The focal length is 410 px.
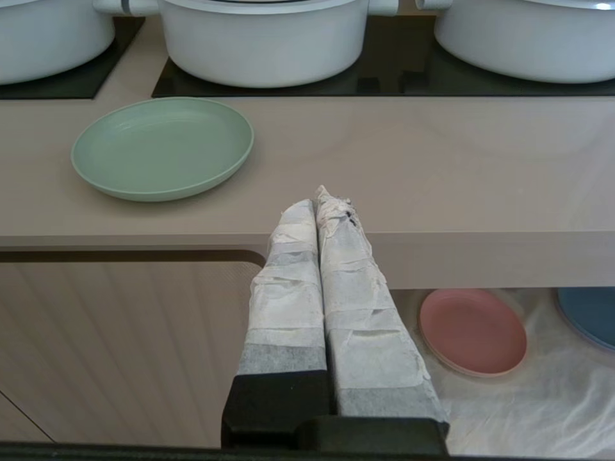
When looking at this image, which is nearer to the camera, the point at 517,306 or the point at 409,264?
the point at 409,264

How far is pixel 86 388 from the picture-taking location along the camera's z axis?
0.574 meters

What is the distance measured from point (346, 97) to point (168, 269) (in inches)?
13.46

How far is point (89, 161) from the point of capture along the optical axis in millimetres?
447

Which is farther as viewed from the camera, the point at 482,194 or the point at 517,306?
the point at 517,306

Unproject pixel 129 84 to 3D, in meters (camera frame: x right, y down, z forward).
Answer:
(-0.259, -0.212, 0.585)

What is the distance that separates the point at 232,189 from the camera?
17.02 inches

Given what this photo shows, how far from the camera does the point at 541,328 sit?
2.680ft

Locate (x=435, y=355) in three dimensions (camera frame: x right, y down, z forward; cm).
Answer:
(23.2, 22.8, 76.4)

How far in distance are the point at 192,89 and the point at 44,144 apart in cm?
20.9

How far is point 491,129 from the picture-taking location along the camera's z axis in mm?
537

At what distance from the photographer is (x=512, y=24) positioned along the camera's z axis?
58.4 centimetres

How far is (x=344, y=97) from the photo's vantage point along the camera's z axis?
580 mm

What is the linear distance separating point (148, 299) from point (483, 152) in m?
0.419

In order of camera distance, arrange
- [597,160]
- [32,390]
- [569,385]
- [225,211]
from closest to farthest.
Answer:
[225,211]
[597,160]
[32,390]
[569,385]

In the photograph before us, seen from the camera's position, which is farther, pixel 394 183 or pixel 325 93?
pixel 325 93

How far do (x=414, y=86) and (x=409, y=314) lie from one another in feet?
1.408

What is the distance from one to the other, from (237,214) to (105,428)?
52.7 centimetres

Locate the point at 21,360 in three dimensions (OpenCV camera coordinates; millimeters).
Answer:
(-373, 170, 512)

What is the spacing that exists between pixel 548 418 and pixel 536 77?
0.584m

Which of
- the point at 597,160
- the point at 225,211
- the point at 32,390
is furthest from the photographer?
the point at 32,390

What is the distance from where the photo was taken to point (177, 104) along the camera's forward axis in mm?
524

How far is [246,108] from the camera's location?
1.801 feet
